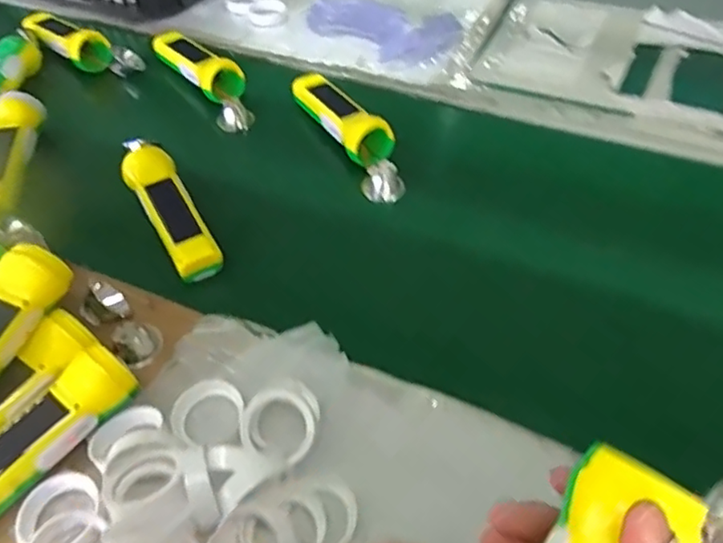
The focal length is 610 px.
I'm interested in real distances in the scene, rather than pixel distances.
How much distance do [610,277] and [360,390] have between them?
0.800 feet

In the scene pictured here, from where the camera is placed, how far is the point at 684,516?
0.802ft

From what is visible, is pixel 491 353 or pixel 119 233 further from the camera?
pixel 119 233

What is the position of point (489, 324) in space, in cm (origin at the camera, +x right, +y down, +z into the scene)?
(11.4, 4.7, 54.5)

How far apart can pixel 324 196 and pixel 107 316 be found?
0.811 ft

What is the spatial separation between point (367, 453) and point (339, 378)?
62mm

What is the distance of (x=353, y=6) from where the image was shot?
82.5 cm

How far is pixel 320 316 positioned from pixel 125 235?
2.001 feet

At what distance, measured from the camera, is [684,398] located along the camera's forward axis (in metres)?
0.502

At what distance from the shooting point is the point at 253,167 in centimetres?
69.1

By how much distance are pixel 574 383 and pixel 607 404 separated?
0.100 ft

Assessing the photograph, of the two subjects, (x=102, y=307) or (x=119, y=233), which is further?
(x=119, y=233)

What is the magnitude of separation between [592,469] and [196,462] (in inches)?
9.84

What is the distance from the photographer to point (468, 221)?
27.98 inches

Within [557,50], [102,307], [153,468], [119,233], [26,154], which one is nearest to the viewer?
[153,468]

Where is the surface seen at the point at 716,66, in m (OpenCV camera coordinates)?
(0.452, -0.260, 0.781)

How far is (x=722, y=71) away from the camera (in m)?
0.770

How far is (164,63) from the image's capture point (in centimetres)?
83.7

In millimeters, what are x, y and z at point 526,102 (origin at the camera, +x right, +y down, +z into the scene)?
(199, -203, 740)

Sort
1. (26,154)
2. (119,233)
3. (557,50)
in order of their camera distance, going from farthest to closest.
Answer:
(119,233), (557,50), (26,154)

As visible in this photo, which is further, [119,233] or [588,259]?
[119,233]

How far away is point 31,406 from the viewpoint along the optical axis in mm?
437

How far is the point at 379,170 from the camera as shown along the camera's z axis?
0.645 m
